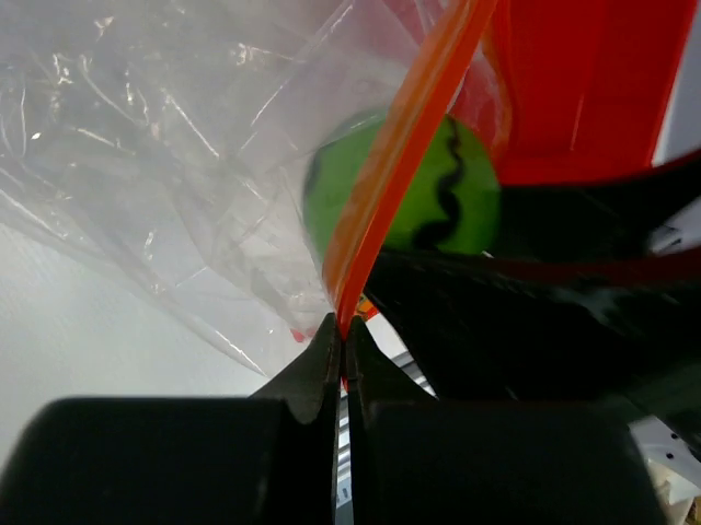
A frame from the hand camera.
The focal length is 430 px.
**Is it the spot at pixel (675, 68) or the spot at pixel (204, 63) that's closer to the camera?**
the spot at pixel (204, 63)

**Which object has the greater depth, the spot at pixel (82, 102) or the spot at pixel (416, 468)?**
the spot at pixel (82, 102)

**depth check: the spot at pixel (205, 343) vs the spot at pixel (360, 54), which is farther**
the spot at pixel (205, 343)

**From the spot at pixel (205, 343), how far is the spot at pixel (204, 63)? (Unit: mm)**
205 millimetres

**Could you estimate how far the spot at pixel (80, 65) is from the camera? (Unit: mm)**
238 millimetres

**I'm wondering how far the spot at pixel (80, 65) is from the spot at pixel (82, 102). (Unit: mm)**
20 millimetres

